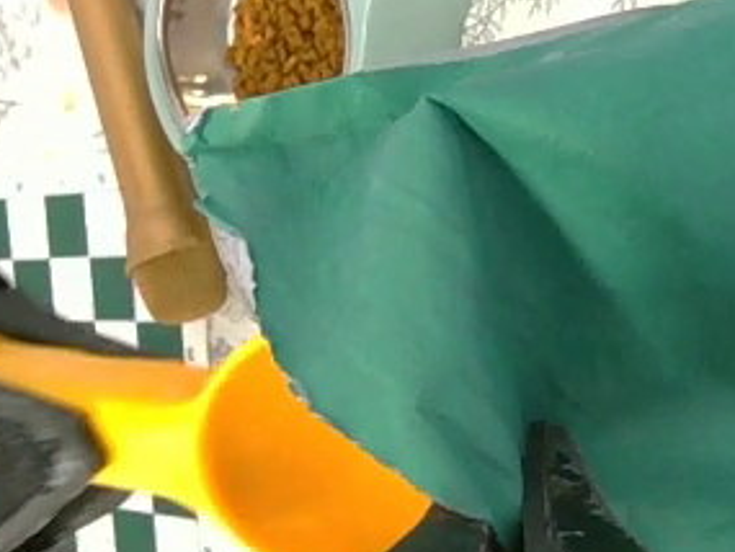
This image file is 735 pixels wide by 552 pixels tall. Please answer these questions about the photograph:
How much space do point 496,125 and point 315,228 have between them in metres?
0.025

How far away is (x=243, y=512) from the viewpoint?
0.215 m

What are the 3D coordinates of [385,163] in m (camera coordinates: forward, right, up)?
(0.134, 0.003, 0.013)

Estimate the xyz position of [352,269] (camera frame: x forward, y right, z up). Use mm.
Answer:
(127, -1, 1)

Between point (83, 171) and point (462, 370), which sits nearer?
point (462, 370)

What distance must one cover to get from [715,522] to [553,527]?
4.9 centimetres

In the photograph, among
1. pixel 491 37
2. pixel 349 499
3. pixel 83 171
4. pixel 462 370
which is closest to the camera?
pixel 462 370

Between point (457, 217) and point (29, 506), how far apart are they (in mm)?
144

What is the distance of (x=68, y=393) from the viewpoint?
0.236m

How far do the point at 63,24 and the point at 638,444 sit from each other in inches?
23.35

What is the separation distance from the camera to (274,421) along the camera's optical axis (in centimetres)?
21.4

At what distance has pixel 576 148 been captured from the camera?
0.448 feet

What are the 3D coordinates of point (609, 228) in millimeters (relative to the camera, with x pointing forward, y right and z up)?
(139, 31, 6)

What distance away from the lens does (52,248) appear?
2.285 ft

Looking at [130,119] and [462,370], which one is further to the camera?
[130,119]

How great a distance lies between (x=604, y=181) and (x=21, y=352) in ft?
0.543

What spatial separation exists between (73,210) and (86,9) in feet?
0.404

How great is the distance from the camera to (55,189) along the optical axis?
690 millimetres

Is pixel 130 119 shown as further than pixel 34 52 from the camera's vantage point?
No

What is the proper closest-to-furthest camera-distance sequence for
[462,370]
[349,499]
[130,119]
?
[462,370] → [349,499] → [130,119]

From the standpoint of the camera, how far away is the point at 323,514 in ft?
0.714

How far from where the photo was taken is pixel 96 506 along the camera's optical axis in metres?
0.286

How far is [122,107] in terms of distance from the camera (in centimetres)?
59.8
